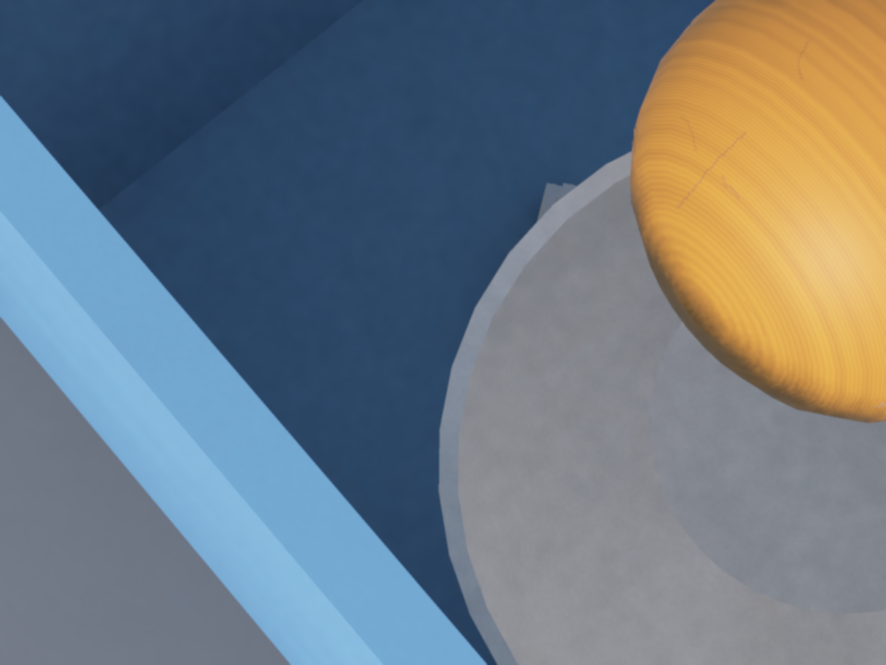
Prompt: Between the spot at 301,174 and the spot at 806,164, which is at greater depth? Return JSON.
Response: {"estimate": "spot at 301,174"}

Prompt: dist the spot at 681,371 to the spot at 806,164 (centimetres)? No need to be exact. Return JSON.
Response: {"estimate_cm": 11}

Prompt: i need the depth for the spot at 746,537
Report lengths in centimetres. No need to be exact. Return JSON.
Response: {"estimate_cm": 43}

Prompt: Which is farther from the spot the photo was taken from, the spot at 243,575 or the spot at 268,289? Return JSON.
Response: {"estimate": "spot at 268,289"}

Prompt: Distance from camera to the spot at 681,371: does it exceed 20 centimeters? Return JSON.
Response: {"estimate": true}

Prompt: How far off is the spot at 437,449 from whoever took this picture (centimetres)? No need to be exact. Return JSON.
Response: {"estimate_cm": 52}

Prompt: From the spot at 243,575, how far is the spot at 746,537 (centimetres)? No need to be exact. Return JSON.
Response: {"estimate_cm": 8}

